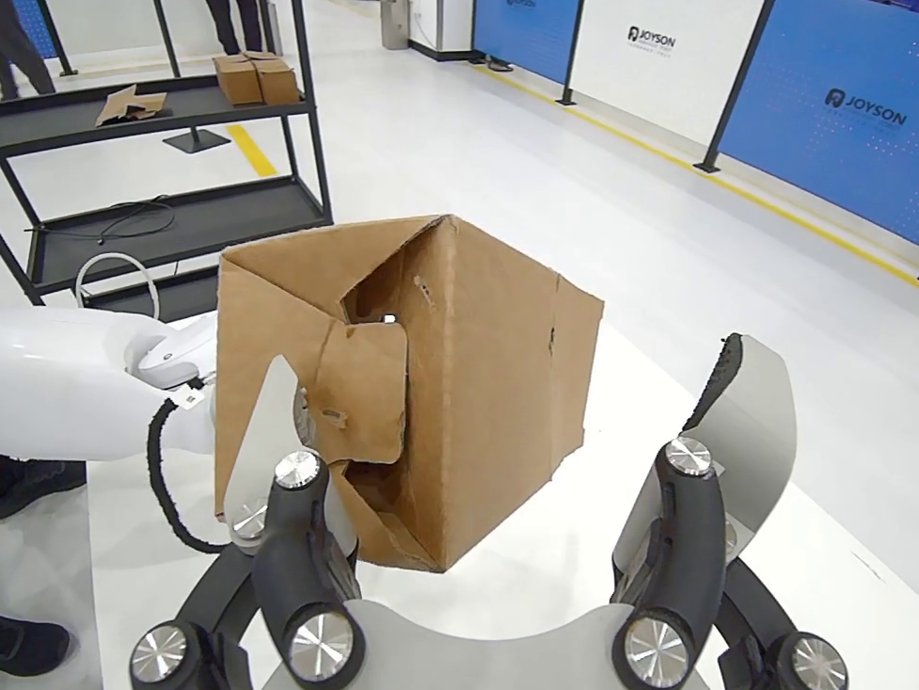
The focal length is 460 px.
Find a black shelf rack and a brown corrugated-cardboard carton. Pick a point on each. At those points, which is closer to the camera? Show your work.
Black shelf rack: pixel (198, 223), depth ≈ 130.5 cm
Brown corrugated-cardboard carton: pixel (449, 416), depth ≈ 12.9 cm
Compare the depths: 12.9 < 130.5
Closer to the camera: brown corrugated-cardboard carton
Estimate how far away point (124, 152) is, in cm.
229.6
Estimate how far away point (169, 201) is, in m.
1.390
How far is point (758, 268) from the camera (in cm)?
196.9
